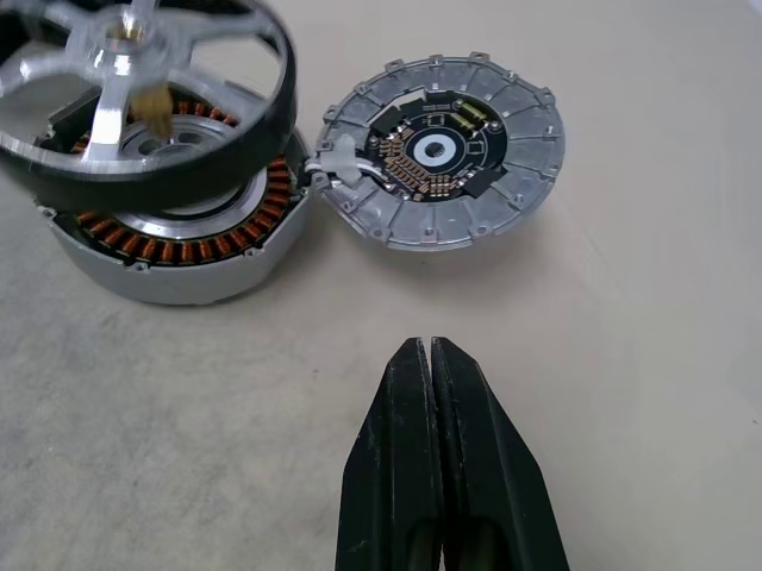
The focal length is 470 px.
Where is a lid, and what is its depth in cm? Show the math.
Location: (441, 151)
Edges: (309, 171), (563, 135)
Size in the image = √((563 - 309)² + (171 - 135)²) = 257 px
Actual size ≈ 8.8 cm
Depth = focal length × actual size / size in the image = 470 × 8.8 / 257 = 16.1 cm
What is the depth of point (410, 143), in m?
0.174
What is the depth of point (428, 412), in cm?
7.3
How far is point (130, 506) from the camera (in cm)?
12.3
